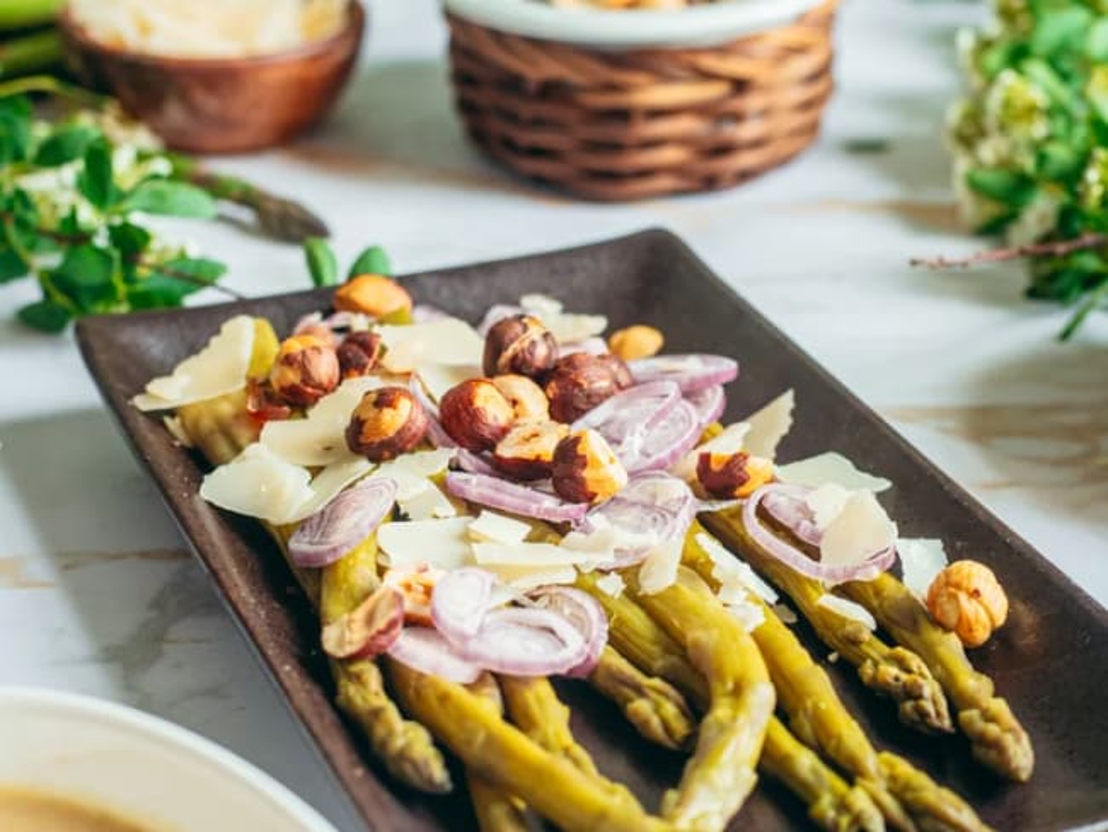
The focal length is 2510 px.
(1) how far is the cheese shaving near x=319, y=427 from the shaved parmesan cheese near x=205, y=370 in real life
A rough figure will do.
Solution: It's about 4 cm.
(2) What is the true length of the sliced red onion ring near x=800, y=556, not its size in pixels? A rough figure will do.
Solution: Looks like 3 cm.
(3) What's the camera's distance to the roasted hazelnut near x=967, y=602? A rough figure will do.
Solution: Roughly 47 cm.
